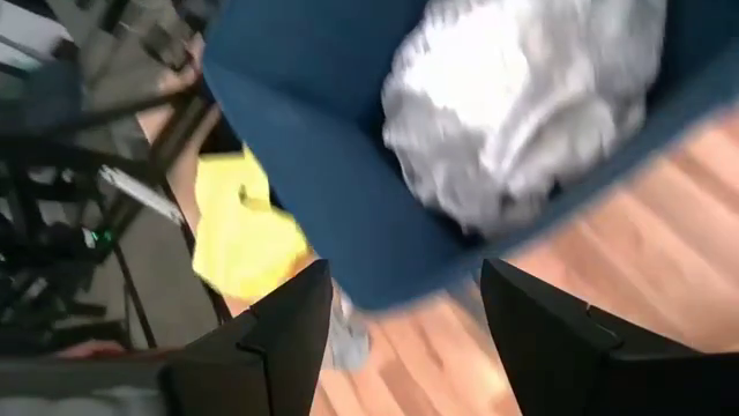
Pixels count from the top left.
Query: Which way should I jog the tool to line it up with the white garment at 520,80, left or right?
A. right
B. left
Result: A.
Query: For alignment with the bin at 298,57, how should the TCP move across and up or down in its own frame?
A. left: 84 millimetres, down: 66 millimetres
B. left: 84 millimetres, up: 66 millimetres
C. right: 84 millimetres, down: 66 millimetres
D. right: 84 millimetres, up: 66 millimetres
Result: B.
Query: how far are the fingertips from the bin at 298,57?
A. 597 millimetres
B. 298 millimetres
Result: B.
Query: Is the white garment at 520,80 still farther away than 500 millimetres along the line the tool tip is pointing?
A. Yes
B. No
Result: B.
